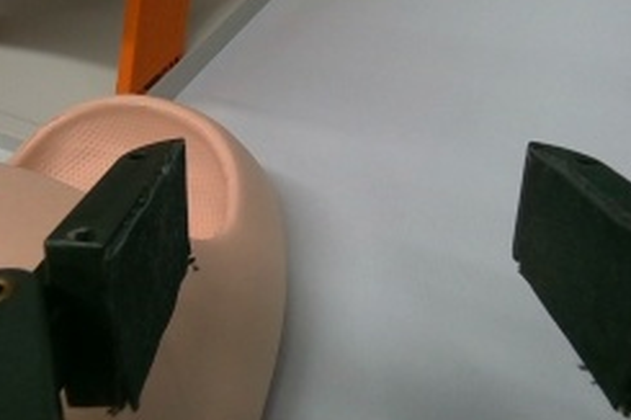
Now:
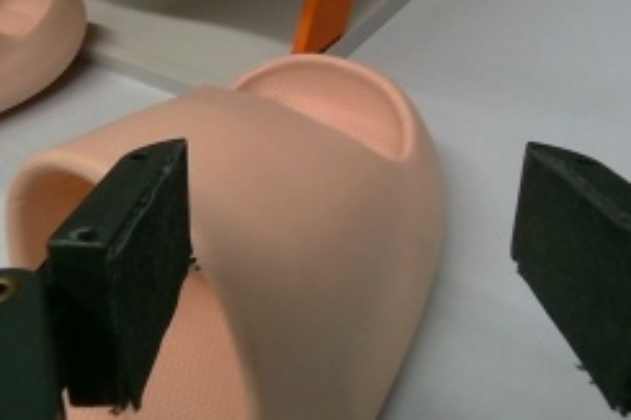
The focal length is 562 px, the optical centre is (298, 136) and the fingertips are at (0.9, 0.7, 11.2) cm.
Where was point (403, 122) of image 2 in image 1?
[227, 179]
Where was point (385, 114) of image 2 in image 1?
[209, 167]
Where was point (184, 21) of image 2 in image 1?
out of view
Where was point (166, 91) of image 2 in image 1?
out of view
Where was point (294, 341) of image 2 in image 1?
out of view
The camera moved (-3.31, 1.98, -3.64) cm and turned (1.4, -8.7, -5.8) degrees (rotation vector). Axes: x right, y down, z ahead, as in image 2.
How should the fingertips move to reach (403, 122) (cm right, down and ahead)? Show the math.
Match in image 1: (227, 179)
Lens distortion: small
Without the rotation = (227, 179) rotated by (-1.4, 8.7, 5.8) degrees = (308, 189)
Parallax in x = 308 − 403 = -95 px
Pixels from centre = 308 − 298 = 10 px
Depth = (focal length × move right − pixels from centre × move ahead) ÷ parallax = (562 × (-3.31) − 10 × (-3.64)) ÷ (-95) = (-1860.22 − (-36.4)) ÷ (-95) = -1823.82 ÷ (-95) = 19.2 cm
Right of the camera = (x − centre x) × depth ÷ focal length = (403 − 298) × 19.2 ÷ 562 = 3.6 cm
Down from the camera = (y − centre y) × depth ÷ focal length = (122 − 136) × 19.2 ÷ 562 = -0.5 cm
Offset = (right, down, depth) − fingertips = (3.6, -0.5, 19.2) − (0.9, 0.7, 11.2) = (2.7, -1.2, 8.0) cm
Between the fingers? no
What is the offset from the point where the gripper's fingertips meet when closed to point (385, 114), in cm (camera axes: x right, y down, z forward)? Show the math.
Match in image 1: (209, 167)
Lens distortion: small
Without the rotation = (209, 167) rotated by (-1.4, 8.7, 5.8) degrees = (292, 176)
Parallax in x = 292 − 385 = -93 px
Pixels from centre = 292 − 298 = -6 px
Depth = (focal length × move right − pixels from centre × move ahead) ÷ parallax = (562 × (-3.31) − (-6) × (-3.64)) ÷ (-93) = (-1860.22 − 21.84) ÷ (-93) = -1882.06 ÷ (-93) = 20.2 cm
Right of the camera = (x − centre x) × depth ÷ focal length = (385 − 298) × 20.2 ÷ 562 = 3.1 cm
Down from the camera = (y − centre y) × depth ÷ focal length = (114 − 136) × 20.2 ÷ 562 = -0.8 cm
Offset = (right, down, depth) − fingertips = (3.1, -0.8, 20.2) − (0.9, 0.7, 11.2) = (2.2, -1.5, 9.0) cm
Between the fingers? no
